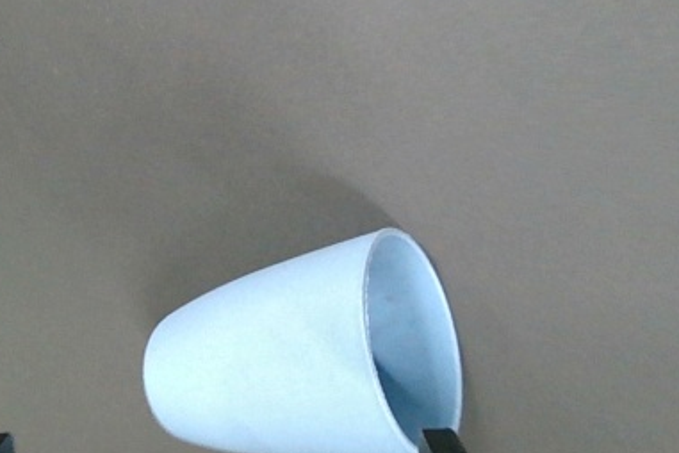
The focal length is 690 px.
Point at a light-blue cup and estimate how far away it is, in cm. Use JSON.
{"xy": [277, 357], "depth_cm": 22.6}
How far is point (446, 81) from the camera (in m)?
0.25
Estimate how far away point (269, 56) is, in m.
0.28
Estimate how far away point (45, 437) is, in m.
0.37
